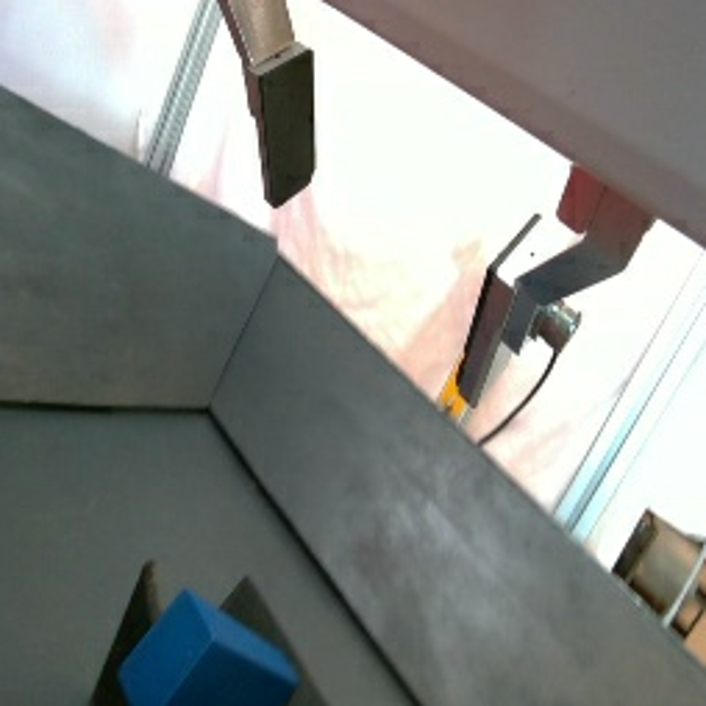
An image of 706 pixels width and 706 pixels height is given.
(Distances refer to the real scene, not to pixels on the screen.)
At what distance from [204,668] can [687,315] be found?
533mm

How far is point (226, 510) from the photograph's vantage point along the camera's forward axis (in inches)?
16.70

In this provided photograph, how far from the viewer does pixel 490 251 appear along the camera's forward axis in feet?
1.965

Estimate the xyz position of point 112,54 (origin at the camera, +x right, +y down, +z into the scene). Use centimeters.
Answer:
(-49.4, -46.1, 87.9)

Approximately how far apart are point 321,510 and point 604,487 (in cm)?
31.5

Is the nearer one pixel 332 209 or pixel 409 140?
pixel 409 140

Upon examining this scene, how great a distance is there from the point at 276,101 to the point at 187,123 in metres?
0.918

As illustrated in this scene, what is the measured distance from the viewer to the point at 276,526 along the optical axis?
1.483 ft

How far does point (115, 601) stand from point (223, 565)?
0.097 m

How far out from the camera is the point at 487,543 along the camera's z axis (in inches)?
17.53

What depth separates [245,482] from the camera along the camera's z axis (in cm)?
47.7

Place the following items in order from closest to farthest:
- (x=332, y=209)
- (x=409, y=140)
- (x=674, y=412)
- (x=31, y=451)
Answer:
(x=31, y=451) < (x=674, y=412) < (x=409, y=140) < (x=332, y=209)

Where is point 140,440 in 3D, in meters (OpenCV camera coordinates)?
(-0.209, 0.065, 0.422)

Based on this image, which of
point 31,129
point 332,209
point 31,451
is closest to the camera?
point 31,451

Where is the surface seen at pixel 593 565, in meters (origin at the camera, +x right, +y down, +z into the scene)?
(0.241, 0.160, 0.436)

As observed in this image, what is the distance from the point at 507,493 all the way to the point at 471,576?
0.085 meters

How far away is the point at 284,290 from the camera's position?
624 mm

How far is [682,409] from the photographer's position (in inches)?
19.13

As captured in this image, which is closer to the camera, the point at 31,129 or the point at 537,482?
the point at 31,129

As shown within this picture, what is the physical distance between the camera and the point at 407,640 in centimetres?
39.7

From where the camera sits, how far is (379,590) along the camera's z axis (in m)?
0.420

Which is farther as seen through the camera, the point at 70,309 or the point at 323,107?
the point at 323,107

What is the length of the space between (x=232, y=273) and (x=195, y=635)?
1.505ft
